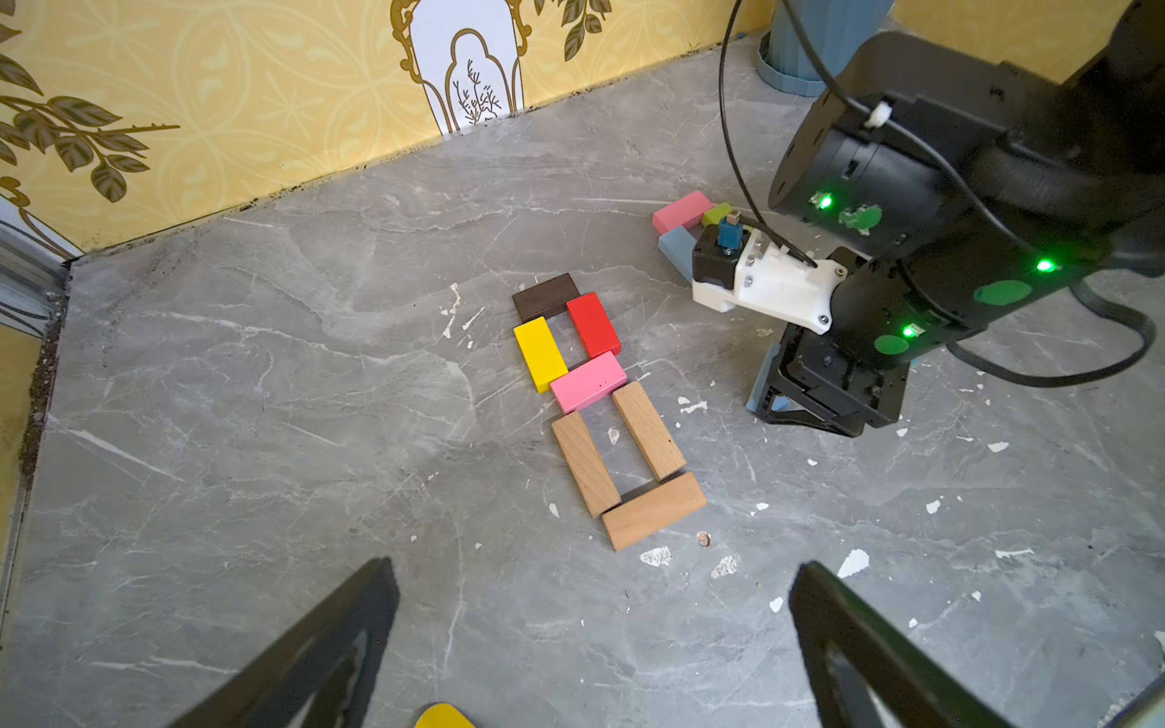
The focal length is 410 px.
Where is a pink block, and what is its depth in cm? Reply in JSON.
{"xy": [601, 375], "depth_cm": 34.2}
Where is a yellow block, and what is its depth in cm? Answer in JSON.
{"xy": [536, 340], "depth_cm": 36.2}
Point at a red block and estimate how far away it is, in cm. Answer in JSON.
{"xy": [588, 314], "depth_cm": 37.1}
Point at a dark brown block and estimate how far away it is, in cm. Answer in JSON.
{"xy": [543, 299], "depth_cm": 38.3}
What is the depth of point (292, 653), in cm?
6.9
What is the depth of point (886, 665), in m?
0.067
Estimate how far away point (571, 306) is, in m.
0.376
